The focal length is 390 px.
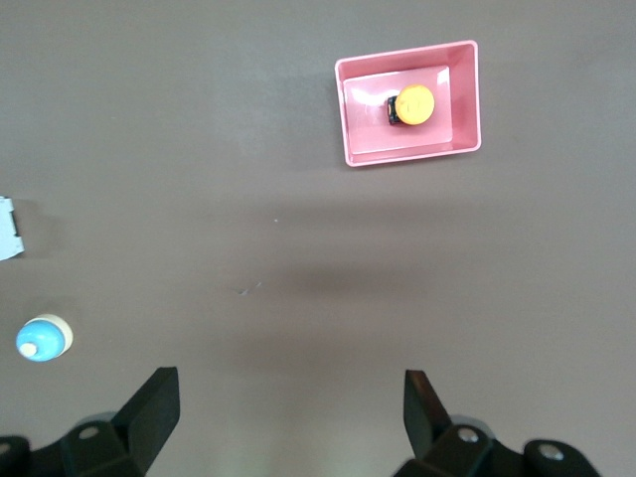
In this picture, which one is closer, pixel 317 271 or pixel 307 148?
pixel 307 148

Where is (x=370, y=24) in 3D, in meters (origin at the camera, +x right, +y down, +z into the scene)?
(0.058, -0.251, 0.444)

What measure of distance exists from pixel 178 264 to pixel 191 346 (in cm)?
12.3

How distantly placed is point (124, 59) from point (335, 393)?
52.2cm

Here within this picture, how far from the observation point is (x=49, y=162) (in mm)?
491

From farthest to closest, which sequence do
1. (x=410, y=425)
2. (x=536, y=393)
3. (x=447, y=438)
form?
(x=536, y=393), (x=410, y=425), (x=447, y=438)

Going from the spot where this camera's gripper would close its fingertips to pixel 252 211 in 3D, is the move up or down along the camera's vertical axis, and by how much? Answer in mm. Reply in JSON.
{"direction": "up", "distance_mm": 97}

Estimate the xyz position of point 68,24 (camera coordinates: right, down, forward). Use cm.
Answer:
(-29.9, -25.6, 45.1)

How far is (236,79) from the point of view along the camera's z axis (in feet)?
1.52

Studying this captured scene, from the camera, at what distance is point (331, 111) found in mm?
469

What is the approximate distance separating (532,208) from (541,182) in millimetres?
34

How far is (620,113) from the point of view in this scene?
1.510 ft

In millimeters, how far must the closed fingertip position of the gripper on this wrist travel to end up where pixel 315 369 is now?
409

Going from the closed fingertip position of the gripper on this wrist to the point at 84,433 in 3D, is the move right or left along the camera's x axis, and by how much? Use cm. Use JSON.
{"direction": "left", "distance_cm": 5.4}

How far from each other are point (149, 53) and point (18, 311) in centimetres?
40.6

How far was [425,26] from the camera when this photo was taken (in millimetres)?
444

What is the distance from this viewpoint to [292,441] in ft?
1.92

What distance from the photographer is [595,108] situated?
46.0 cm

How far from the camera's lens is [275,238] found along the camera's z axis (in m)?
0.51

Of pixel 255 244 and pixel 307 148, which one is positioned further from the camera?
pixel 255 244

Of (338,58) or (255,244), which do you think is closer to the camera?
(338,58)

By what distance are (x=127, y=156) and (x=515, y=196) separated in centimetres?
49.6

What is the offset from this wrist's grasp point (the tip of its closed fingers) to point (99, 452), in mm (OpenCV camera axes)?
(-46, -5, -65)

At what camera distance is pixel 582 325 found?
1.725 feet

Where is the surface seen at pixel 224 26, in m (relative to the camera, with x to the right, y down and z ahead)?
(-0.113, -0.251, 0.448)

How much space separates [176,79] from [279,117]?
13.3cm

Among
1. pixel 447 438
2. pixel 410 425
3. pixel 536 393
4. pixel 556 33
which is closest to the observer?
pixel 447 438
